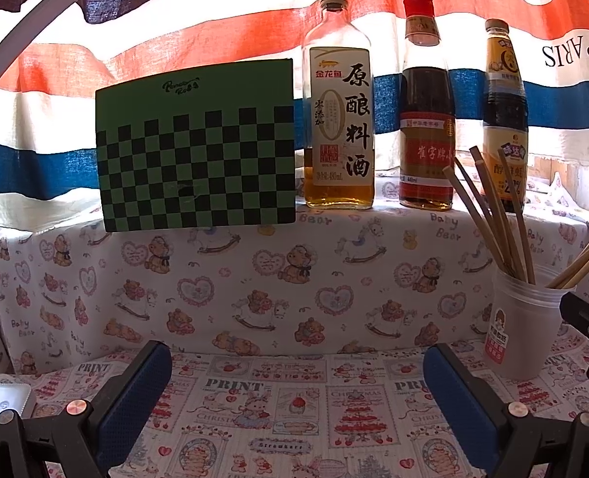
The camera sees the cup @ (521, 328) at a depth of 20 centimetres.
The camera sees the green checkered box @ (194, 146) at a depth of 21 centimetres.
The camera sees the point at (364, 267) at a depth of 27 centimetres.
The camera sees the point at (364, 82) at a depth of 25 centimetres.
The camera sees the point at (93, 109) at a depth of 25 centimetres.
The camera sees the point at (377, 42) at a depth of 27 centimetres.
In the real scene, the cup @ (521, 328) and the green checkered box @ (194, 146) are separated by 32 centimetres, point to point.
